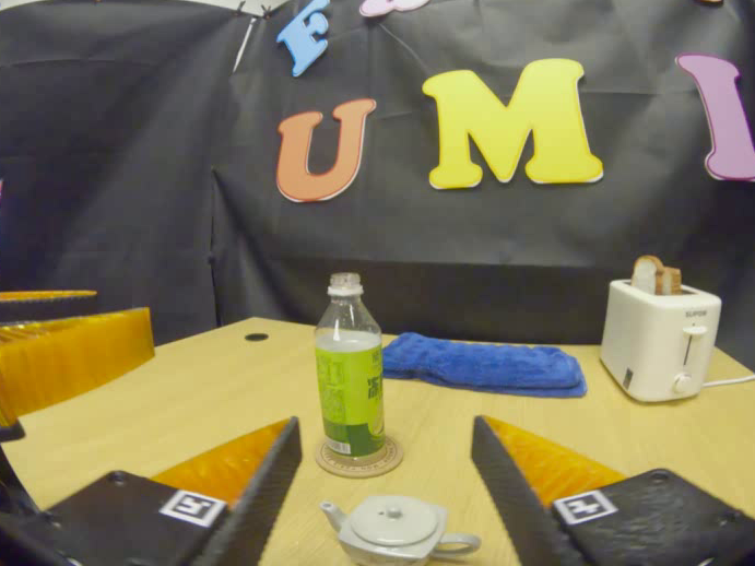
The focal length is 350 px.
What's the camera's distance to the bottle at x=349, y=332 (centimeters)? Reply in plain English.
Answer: Looking through the camera, the bottle at x=349, y=332 is about 27.6 cm away.
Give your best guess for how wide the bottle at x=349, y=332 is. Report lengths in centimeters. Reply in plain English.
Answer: The bottle at x=349, y=332 is roughly 5.4 cm across.
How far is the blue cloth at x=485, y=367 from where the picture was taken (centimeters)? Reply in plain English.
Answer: The camera sees the blue cloth at x=485, y=367 at a depth of 50.5 cm.
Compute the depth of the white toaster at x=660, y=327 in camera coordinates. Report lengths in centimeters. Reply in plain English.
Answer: Measured from the camera, the white toaster at x=660, y=327 is 32.5 cm away.
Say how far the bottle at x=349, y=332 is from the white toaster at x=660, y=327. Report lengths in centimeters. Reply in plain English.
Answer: In the real scene, the bottle at x=349, y=332 and the white toaster at x=660, y=327 are separated by 36.2 cm, point to point.
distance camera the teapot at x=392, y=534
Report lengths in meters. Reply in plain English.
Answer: From where the picture was taken, the teapot at x=392, y=534 is about 0.131 m away.
